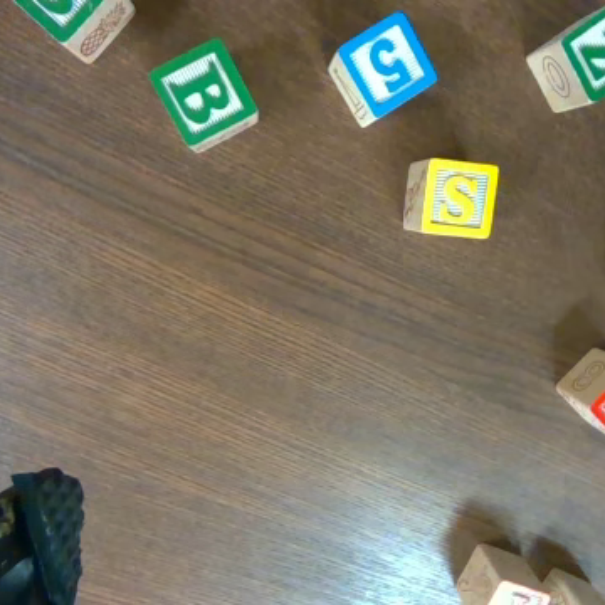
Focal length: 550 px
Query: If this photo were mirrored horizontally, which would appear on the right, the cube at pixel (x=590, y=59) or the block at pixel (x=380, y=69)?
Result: The block
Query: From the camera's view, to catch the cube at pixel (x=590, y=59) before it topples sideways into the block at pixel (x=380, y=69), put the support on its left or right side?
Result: Left
